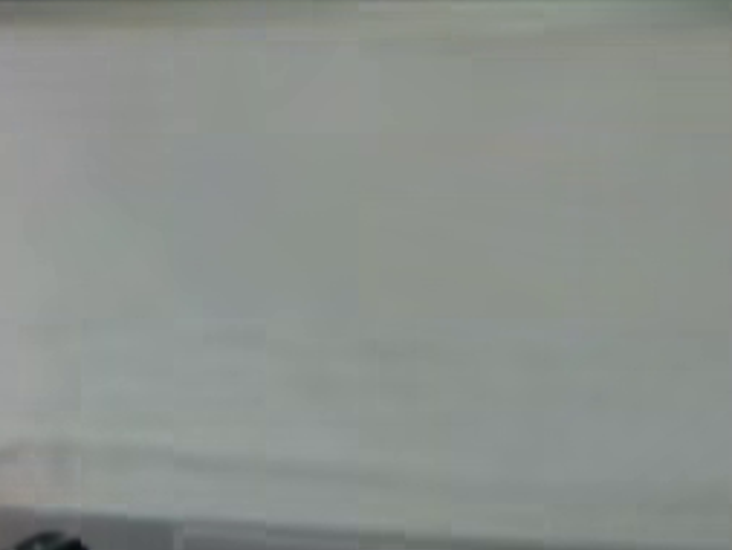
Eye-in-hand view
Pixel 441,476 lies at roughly 0.646 meters from the camera.
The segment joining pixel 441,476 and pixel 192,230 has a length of 0.237 meters.
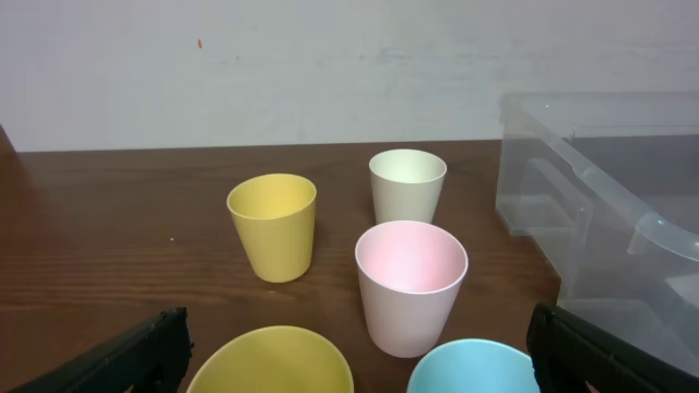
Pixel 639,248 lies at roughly 0.229 meters from the camera.
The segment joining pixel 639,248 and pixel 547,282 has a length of 0.120 meters.
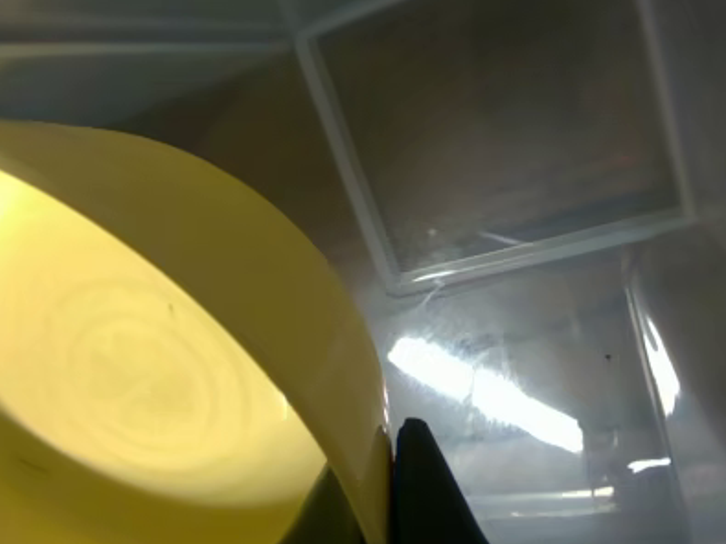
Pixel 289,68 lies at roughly 0.150 meters from the camera.
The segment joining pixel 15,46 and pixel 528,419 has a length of 0.180 meters.
